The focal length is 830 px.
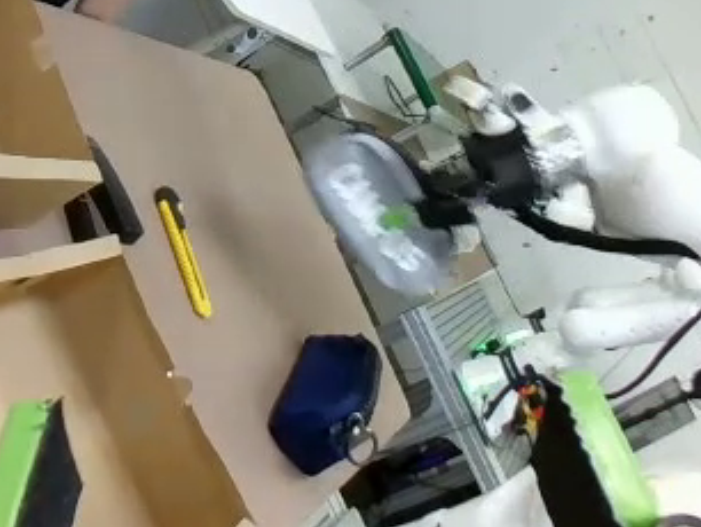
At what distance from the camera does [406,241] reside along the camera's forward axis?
91.2 centimetres

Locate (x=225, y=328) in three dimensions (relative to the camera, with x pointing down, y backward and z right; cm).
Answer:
(6.9, -86.5, -13.0)

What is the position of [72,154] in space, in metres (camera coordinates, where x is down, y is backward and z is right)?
(-0.083, -0.616, -0.215)

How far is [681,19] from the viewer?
322.1 centimetres

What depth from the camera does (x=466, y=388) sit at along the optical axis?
1724 millimetres

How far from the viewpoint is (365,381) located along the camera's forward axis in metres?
0.945

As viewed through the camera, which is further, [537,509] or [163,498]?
[537,509]

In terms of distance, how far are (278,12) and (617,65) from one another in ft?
6.578

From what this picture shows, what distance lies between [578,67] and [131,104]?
9.389ft

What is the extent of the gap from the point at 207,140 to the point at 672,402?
5.659 feet

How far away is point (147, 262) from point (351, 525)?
566 mm

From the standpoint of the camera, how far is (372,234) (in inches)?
34.95

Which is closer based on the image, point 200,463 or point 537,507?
point 200,463

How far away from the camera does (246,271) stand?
3.184 feet

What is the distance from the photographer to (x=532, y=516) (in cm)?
96.9

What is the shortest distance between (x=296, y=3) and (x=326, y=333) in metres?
1.162

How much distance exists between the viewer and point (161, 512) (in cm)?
61.1

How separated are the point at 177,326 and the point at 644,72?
2989mm

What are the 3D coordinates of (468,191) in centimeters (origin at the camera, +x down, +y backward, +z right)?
(-7.6, -88.7, 12.8)

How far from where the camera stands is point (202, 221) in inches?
36.44
